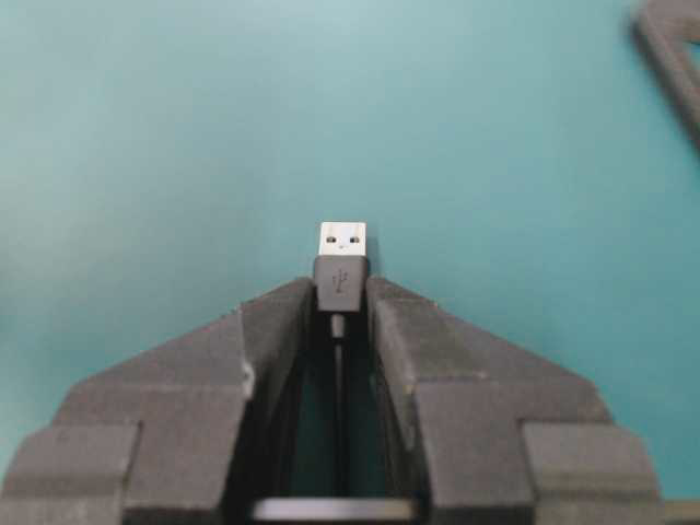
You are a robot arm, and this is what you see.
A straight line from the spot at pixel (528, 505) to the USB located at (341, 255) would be 4.0in long.
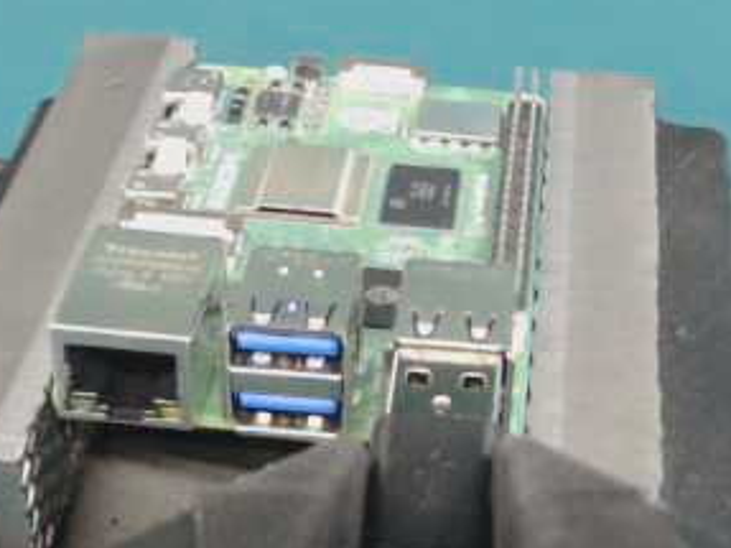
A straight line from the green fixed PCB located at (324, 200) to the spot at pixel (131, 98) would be 1.6in long.
